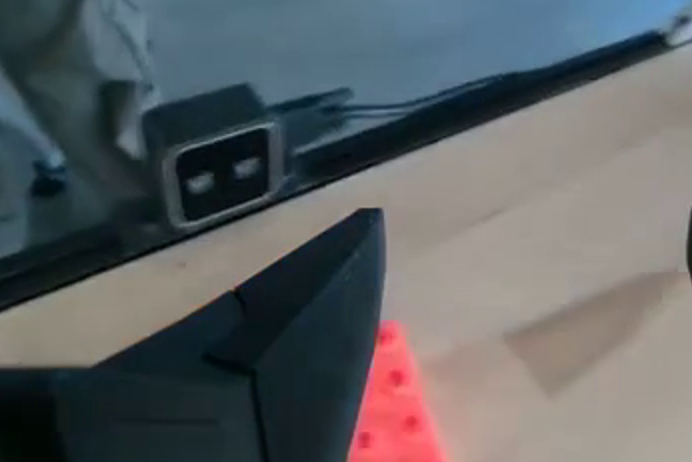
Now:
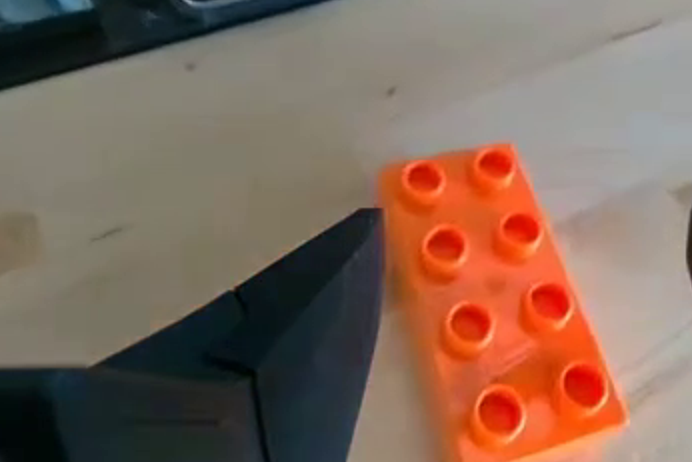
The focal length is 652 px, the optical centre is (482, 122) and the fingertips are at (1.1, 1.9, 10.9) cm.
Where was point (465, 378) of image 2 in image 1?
out of view
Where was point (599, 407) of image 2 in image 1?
out of view
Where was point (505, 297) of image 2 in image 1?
[385, 424]
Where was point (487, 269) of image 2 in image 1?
[375, 407]
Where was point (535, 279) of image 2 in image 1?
[403, 412]
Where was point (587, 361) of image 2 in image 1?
[430, 461]
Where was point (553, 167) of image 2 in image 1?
[428, 320]
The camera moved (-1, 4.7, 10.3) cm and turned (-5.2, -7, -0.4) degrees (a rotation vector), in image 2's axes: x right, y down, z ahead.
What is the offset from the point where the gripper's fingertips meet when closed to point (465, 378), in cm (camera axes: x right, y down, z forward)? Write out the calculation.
Same point in image 1: out of view, so can't triangulate
Estimated depth ≈ 11.7 cm
Right of the camera = (x − centre x) × depth ÷ focal length = (465 − 482) × 11.7 ÷ 652 = -0.3 cm
Down from the camera = (y − centre y) × depth ÷ focal length = (378 − 122) × 11.7 ÷ 652 = 4.6 cm
From the fingertips = (right, down, depth) − fingertips = (-0.3, 4.6, 11.7) − (1.1, 1.9, 10.9) = (-1.4, 2.7, 0.8) cm
Is that point where the fingertips would close? no
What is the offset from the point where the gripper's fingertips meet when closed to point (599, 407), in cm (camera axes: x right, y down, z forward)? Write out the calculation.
Same point in image 1: out of view, so can't triangulate
Estimated depth ≈ 11.2 cm
Right of the camera = (x − centre x) × depth ÷ focal length = (599 − 482) × 11.2 ÷ 652 = 2.0 cm
Down from the camera = (y − centre y) × depth ÷ focal length = (407 − 122) × 11.2 ÷ 652 = 4.9 cm
From the fingertips = (right, down, depth) − fingertips = (2.0, 4.9, 11.2) − (1.1, 1.9, 10.9) = (0.9, 3.0, 0.3) cm
Is that point where the fingertips would close? no
